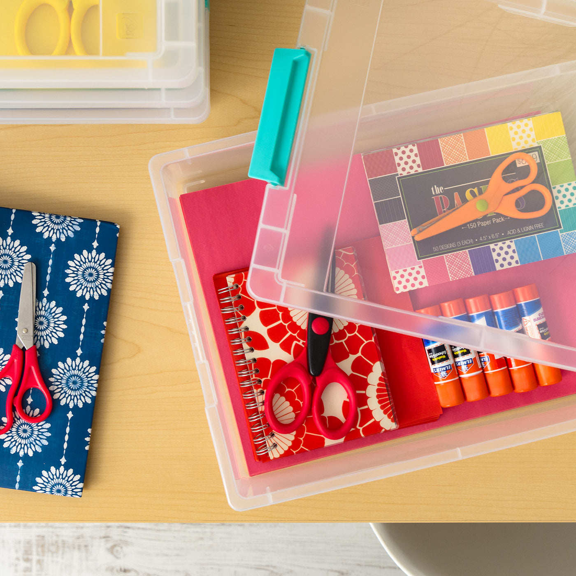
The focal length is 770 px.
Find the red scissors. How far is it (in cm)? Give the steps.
Pixel: (310, 373)
Edge pixels: (298, 427), (333, 261)
Size in the image = √((333 − 298)² + (427 − 261)²) = 170 px
Real size ≈ 13.8 cm
Depth = focal length × real size / size in the image = 770 × 13.8 / 170 = 62.5 cm
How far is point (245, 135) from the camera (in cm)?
63.5
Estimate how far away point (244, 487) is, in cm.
64.5
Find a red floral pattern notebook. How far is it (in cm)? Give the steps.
Pixel: (283, 348)
Edge pixels: (223, 273), (363, 436)
Size in the image = √((363 − 223)² + (436 − 273)²) = 215 px
Real size ≈ 17.8 cm
Depth = focal length × real size / size in the image = 770 × 17.8 / 215 = 63.7 cm
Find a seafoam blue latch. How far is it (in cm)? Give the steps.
Pixel: (279, 114)
Edge pixels: (266, 181), (293, 49)
Size in the image = √((293 − 266)² + (181 − 49)²) = 135 px
Real size ≈ 9.8 cm
Depth = focal length × real size / size in the image = 770 × 9.8 / 135 = 55.9 cm
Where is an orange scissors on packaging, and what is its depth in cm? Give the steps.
Pixel: (490, 200)
Edge pixels: (412, 235), (541, 184)
Size in the image = √((541 − 412)² + (235 − 184)²) = 139 px
Real size ≈ 10.8 cm
Depth = focal length × real size / size in the image = 770 × 10.8 / 139 = 59.8 cm
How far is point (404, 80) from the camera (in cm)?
60.8
